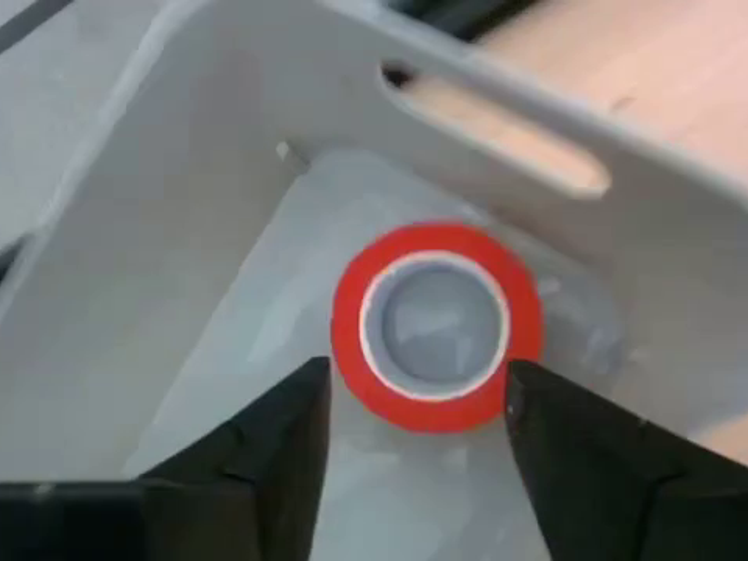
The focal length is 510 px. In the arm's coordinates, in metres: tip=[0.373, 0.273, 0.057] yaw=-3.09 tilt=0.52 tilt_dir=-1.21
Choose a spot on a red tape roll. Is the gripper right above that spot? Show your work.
Red tape roll: at (437, 324)
Going straight down, the gripper lands at: (423, 370)
Gap right in the image: about 0.004 m
Gap up in the image: about 0.013 m
Image right, in the arm's axes = (cos(yaw), sin(yaw)) = (cos(-3.09), sin(-3.09)) = (-0.999, -0.052)
Image up, in the arm's axes = (-sin(yaw), cos(yaw)) = (0.052, -0.999)
Move = gap right * image right + gap up * image up = 0.004 * (-0.999, -0.052) + 0.013 * (0.052, -0.999) = (-0.003, -0.013) m
Target = tip + move = (0.373, 0.273) + (-0.003, -0.013) = (0.370, 0.260) m
Distance to move = sqrt((-0.003)^2 + (-0.013)^2) = 0.013 m
Lined up (within 0.02 m)? 0.013 < 0.02, so yes
